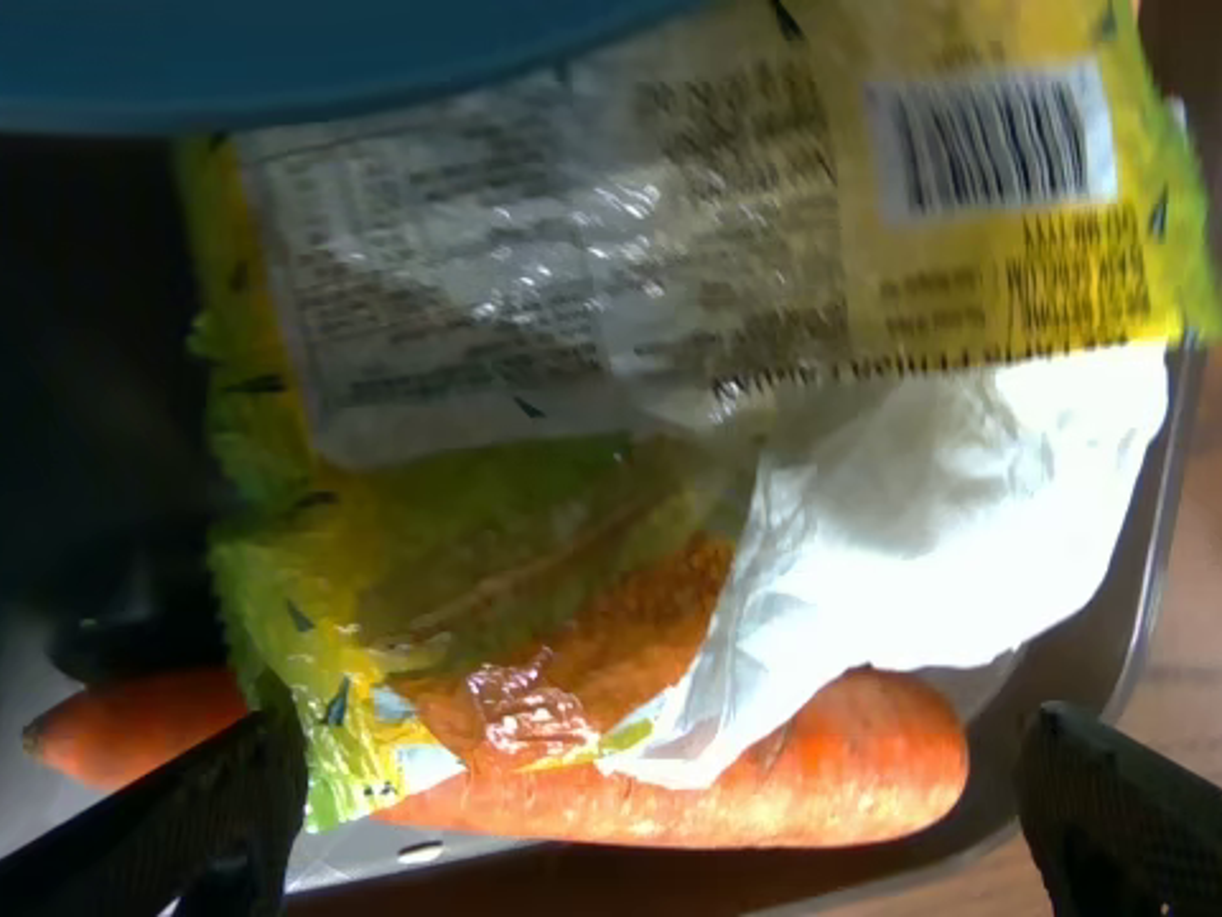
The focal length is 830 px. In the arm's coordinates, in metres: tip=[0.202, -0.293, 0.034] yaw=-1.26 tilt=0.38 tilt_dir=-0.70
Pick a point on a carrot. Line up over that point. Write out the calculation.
Carrot: at (849, 778)
Going straight down, the gripper lands at: (637, 725)
Gap right in the image ≈ 0.036 m
Gap up in the image ≈ -0.020 m
Image right, in the arm's axes = (cos(yaw), sin(yaw)) = (cos(-1.26), sin(-1.26)) = (0.306, -0.952)
Image up, in the arm's axes = (-sin(yaw), cos(yaw)) = (0.952, 0.306)
Move = gap right × image right + gap up × image up = 0.036 × (0.306, -0.952) + (-0.020) × (0.952, 0.306) = (-0.008, -0.040) m
Target = tip + move = (0.202, -0.293) + (-0.008, -0.040) = (0.194, -0.333) m
Distance to move = √((-0.008)² + (-0.040)²) = 0.041 m
Lined up to begin with (within 0.02 m)? 0.041 ≥ 0.02, so no
